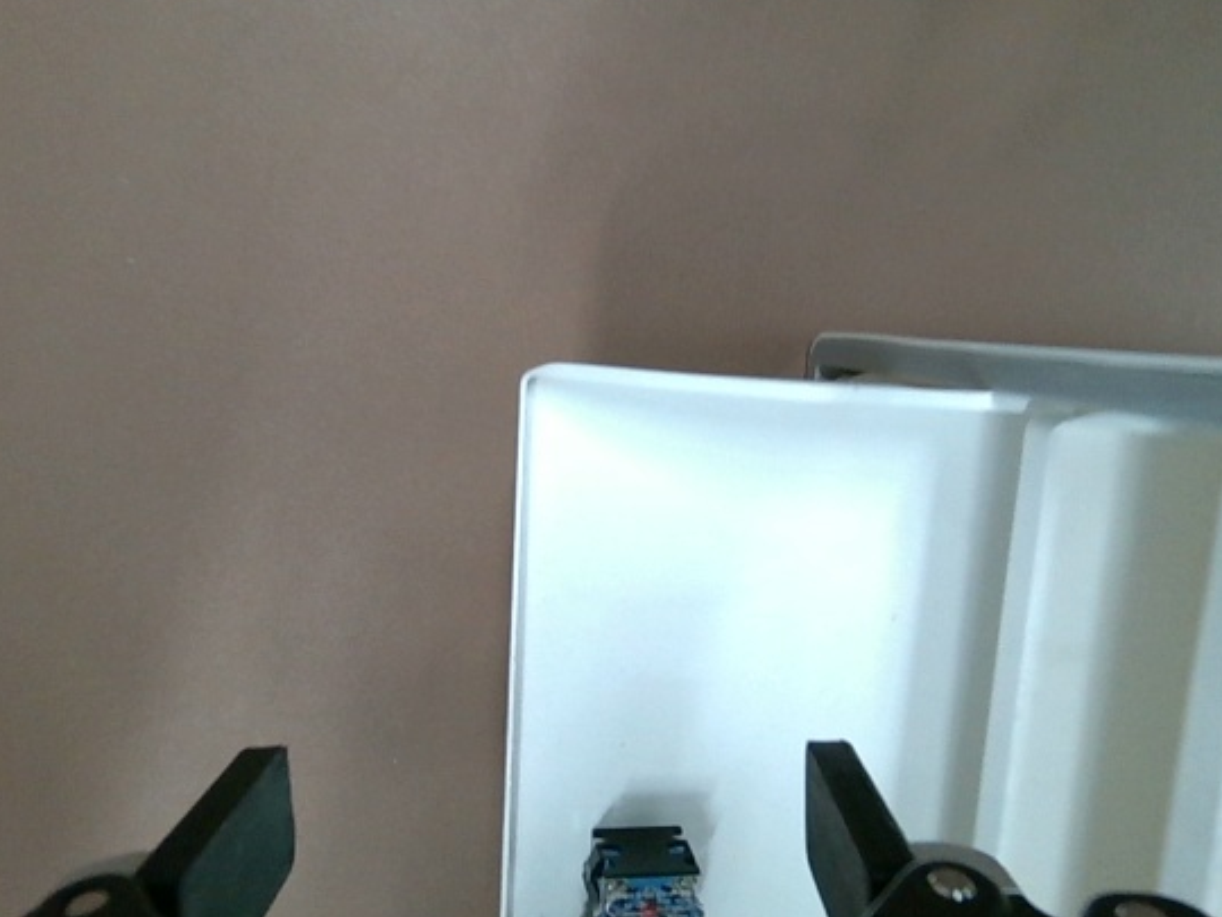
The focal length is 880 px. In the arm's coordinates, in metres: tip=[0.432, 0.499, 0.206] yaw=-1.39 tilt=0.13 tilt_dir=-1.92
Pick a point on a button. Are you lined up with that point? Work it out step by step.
Button: at (643, 900)
Spot straight below the gripper: (524, 557)
Error right in the image ≈ 0.034 m
Error up in the image ≈ -0.109 m
Image right, in the arm's axes = (cos(yaw), sin(yaw)) = (cos(-1.39), sin(-1.39)) = (0.180, -0.984)
Image up, in the arm's axes = (-sin(yaw), cos(yaw)) = (0.984, 0.180)
Move = error right × image right + error up × image up = 0.034 × (0.180, -0.984) + (-0.109) × (0.984, 0.180) = (-0.101, -0.053) m
New position = tip + move = (0.432, 0.499) + (-0.101, -0.053) = (0.331, 0.446) m
Length of the move = √((-0.101)² + (-0.053)²) = 0.114 m
Lined up (within 0.02 m)? 0.114 ≥ 0.02, so no
